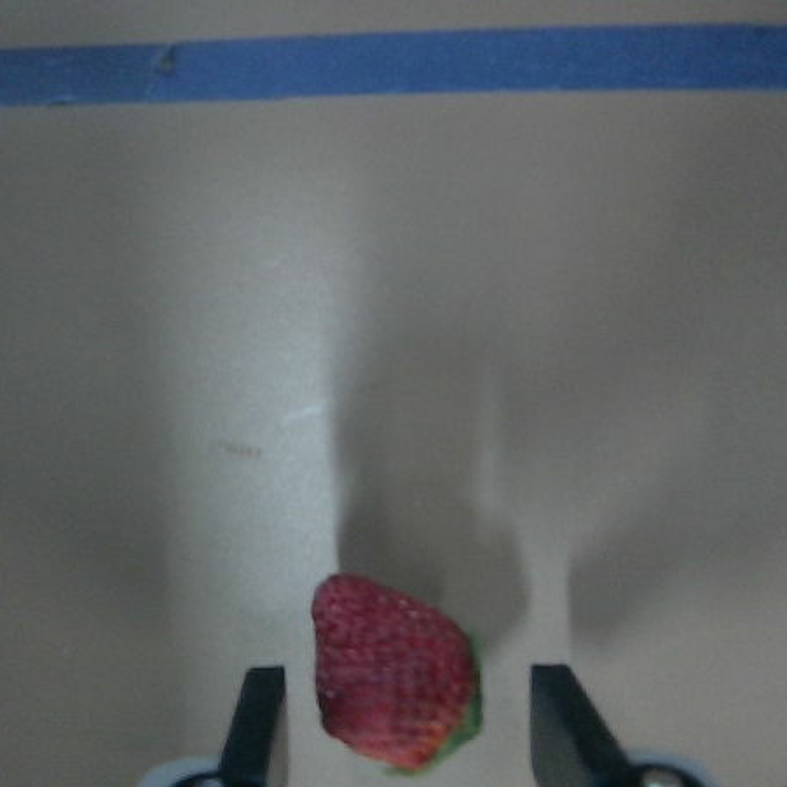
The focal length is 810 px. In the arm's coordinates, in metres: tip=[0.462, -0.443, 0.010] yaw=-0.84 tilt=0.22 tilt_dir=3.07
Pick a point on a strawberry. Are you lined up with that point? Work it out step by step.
Strawberry: at (396, 662)
Where the gripper would land: (408, 713)
Error right in the picture ≈ -0.002 m
Error up in the picture ≈ 0.016 m
Picture right, in the arm's axes = (cos(yaw), sin(yaw)) = (cos(-0.84), sin(-0.84)) = (0.667, -0.745)
Picture up, in the arm's axes = (-sin(yaw), cos(yaw)) = (0.745, 0.667)
Move = error right × picture right + error up × picture up = -0.002 × (0.667, -0.745) + 0.016 × (0.745, 0.667) = (0.011, 0.012) m
New position = tip + move = (0.462, -0.443) + (0.011, 0.012) = (0.473, -0.431) m
Distance to move = √(0.011² + 0.012²) = 0.016 m
Lined up (within 0.02 m)? 0.016 < 0.02, so yes
